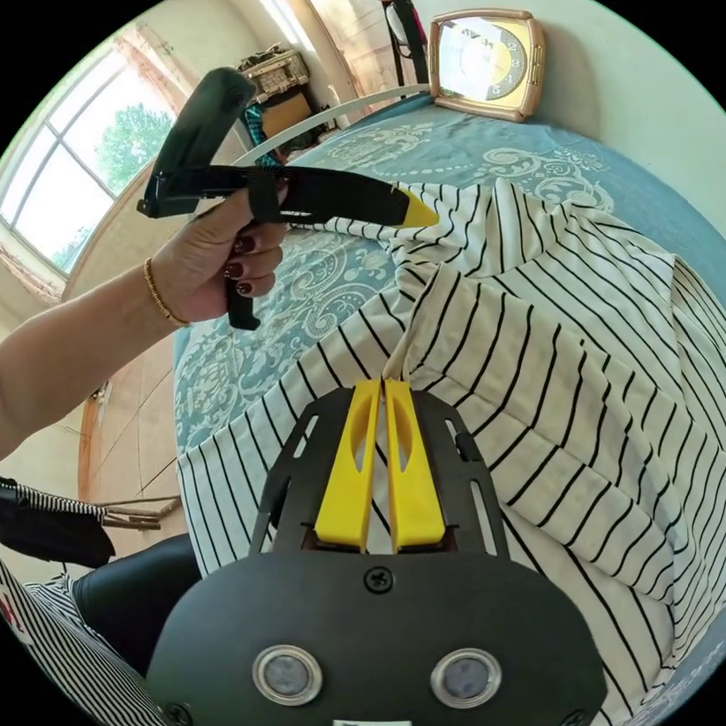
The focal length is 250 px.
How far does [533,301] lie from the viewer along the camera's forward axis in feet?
0.606

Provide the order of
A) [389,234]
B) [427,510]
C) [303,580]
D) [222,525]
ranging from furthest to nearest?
[389,234] → [222,525] → [427,510] → [303,580]

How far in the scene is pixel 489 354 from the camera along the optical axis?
17.6 centimetres

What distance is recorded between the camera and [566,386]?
0.147 meters

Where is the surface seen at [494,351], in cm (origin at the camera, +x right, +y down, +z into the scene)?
(10.1, -1.0, 17.5)

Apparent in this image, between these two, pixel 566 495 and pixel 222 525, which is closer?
pixel 566 495

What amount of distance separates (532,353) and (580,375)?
4.3cm

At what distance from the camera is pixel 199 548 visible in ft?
0.600

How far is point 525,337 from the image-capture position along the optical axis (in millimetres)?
168

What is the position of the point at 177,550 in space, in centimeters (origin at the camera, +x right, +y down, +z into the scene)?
(-23.9, 22.4, 20.0)

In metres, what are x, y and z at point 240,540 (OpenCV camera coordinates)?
(-0.117, 0.160, 0.176)

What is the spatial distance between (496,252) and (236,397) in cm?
31.6

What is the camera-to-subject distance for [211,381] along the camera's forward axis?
0.285m

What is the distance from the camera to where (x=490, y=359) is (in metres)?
0.174

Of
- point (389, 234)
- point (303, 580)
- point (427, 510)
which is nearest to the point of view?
point (303, 580)

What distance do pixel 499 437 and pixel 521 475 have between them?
0.031 m

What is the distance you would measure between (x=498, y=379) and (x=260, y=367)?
23.5cm

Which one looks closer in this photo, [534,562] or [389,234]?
[534,562]

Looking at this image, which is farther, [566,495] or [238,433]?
[238,433]

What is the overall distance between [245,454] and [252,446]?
11 mm

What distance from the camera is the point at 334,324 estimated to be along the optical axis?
254 millimetres

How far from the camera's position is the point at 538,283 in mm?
190

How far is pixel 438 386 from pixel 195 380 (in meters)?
0.311
